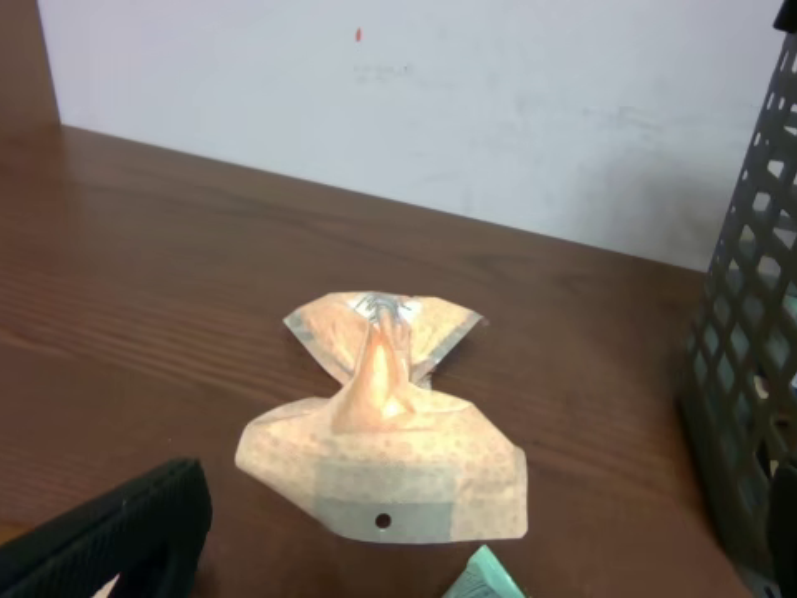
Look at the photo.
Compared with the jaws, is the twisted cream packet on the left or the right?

left

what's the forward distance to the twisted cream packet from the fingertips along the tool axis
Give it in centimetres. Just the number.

12.8

